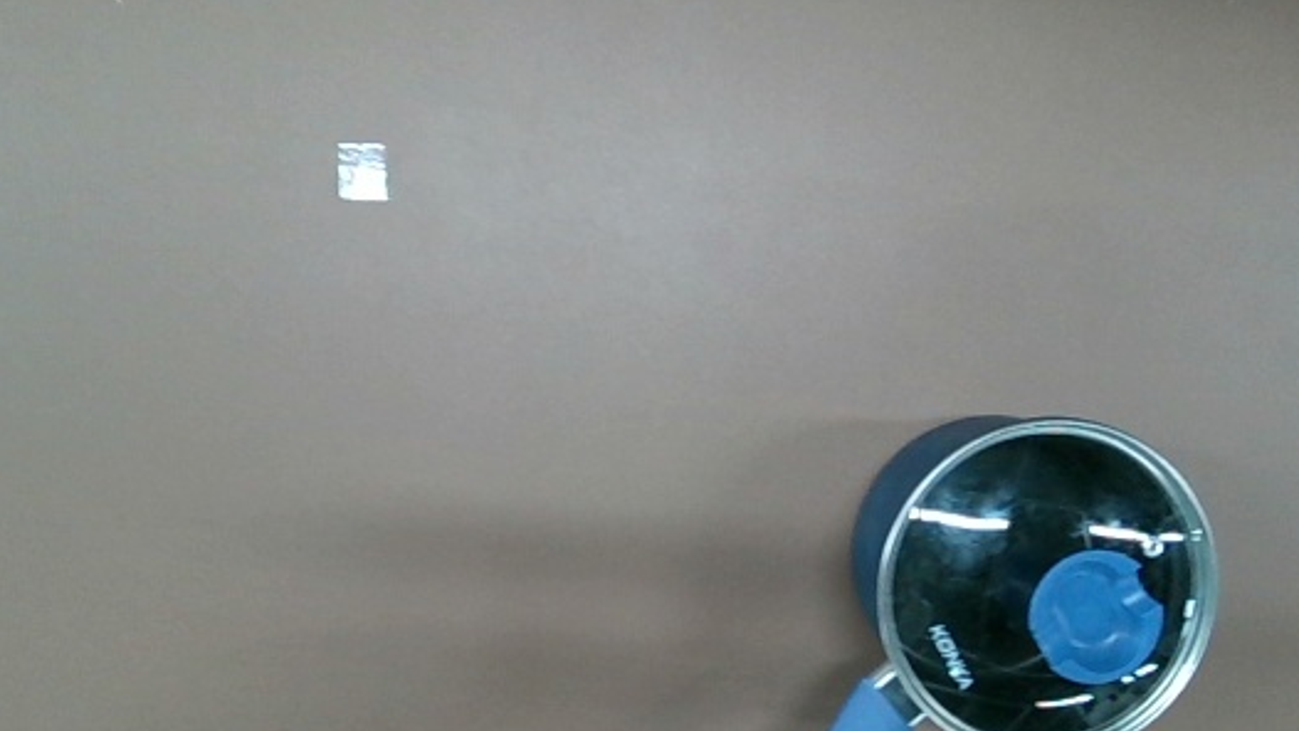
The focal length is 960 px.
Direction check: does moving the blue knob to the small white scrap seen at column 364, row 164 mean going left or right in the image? Left
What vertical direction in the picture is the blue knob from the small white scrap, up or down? Down
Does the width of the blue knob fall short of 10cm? Yes
